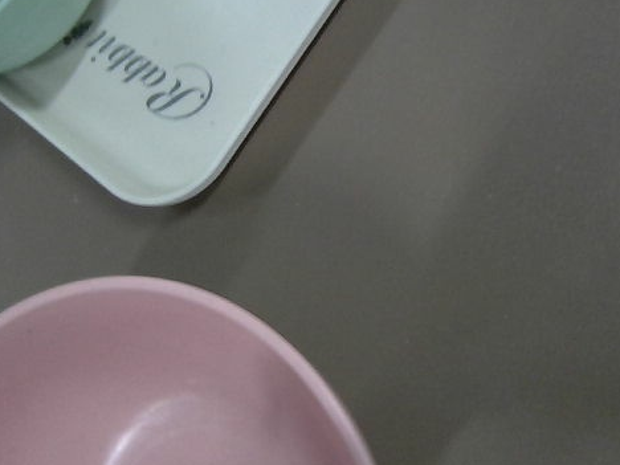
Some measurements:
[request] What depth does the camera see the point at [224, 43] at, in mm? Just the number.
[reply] 262
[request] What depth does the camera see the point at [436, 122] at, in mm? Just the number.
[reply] 226
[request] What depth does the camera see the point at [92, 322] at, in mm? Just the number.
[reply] 185
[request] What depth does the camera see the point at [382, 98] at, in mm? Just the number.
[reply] 235
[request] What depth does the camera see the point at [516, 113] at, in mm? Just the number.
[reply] 216
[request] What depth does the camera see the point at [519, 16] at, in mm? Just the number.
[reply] 222
